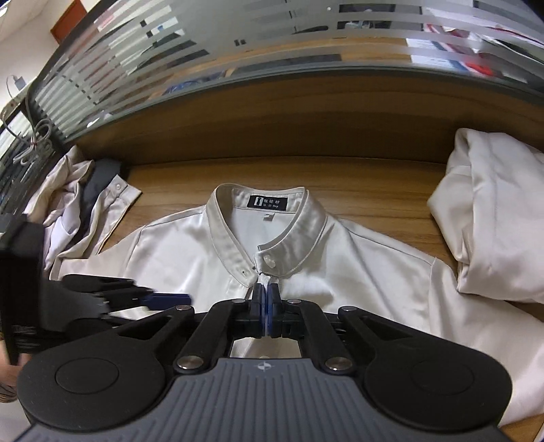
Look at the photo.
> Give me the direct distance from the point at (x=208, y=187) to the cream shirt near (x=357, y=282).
247 millimetres.
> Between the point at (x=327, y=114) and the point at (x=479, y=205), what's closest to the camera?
The point at (x=479, y=205).
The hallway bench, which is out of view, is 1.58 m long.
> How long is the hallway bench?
1.58 m
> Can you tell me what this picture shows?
A black gripper is in front of a light-coloured collared garment spread on a wooden surface, with more pale fabric on either side and a striped see-through panel behind.
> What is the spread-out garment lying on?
It is lying on a brown wooden surface.
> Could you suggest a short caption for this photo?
A pale collared garment laid out on a wooden surface in front of a black gripper.
